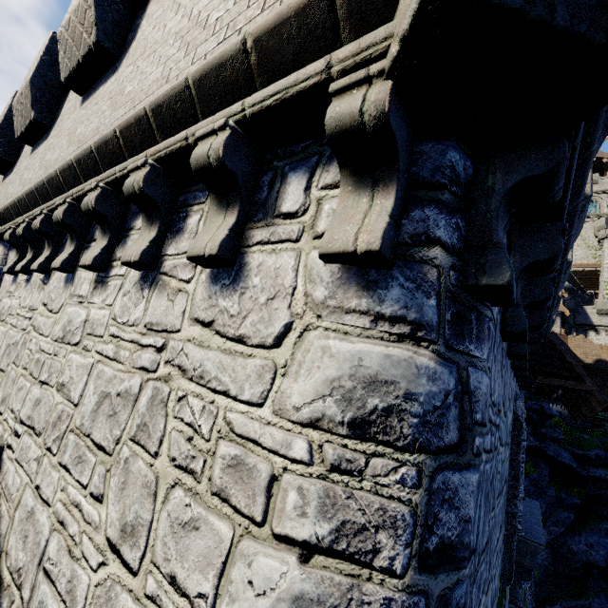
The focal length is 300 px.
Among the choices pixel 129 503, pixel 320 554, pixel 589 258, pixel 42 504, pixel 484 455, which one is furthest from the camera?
pixel 589 258

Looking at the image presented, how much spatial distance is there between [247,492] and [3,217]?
8.16 meters

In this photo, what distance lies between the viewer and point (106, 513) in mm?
1971

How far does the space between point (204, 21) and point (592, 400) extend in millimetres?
8334

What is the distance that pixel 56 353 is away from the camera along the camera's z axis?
3295mm

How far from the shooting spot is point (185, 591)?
56.8 inches

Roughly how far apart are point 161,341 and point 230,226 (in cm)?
98

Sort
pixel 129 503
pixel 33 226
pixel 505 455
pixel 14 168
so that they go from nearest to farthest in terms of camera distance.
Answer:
pixel 129 503 → pixel 505 455 → pixel 33 226 → pixel 14 168

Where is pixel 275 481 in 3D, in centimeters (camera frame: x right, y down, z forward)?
(-12, 78, 134)

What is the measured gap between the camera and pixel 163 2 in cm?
345

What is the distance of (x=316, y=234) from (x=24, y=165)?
814 centimetres

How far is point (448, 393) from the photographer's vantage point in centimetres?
136

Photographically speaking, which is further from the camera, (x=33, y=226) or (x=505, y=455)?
(x=33, y=226)

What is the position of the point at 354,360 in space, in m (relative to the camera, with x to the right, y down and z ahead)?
(0.23, 0.25, 1.36)

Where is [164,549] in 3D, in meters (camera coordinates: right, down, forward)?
(-0.73, 1.29, 1.59)

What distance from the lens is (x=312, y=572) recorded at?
1.20 meters

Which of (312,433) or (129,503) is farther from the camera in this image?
(129,503)

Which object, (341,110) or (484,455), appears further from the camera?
(484,455)

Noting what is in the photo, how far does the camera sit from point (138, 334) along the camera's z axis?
2.40 metres

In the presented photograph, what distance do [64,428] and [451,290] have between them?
328 cm

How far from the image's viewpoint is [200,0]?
8.79 feet

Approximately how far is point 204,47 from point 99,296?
7.91ft

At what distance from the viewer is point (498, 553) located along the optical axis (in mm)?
3383
